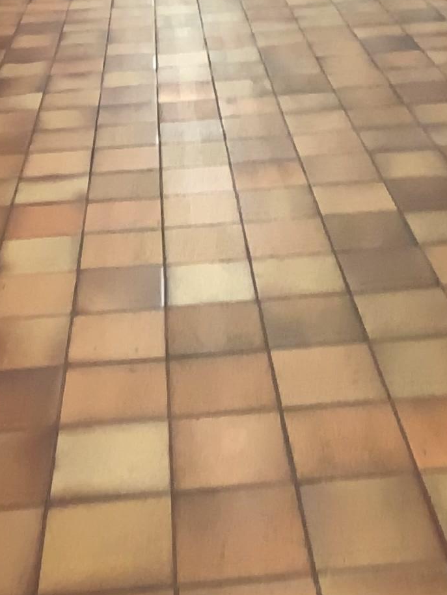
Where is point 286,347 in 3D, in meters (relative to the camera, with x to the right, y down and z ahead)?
(0.15, 0.12, 2.57)

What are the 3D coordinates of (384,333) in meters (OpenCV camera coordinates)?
(0.40, 0.09, 2.61)

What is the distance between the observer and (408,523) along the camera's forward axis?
200 centimetres

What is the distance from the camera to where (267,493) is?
6.87 feet

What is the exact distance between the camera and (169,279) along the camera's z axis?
114 inches

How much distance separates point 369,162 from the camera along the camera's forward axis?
143 inches

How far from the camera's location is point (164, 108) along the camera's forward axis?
166 inches

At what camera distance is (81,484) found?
7.03 ft

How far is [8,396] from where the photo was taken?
2.44 metres

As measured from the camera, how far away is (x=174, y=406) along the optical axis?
238 centimetres

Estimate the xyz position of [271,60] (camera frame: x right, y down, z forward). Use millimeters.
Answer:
(223, -1096, 4749)

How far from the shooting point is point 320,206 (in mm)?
3313
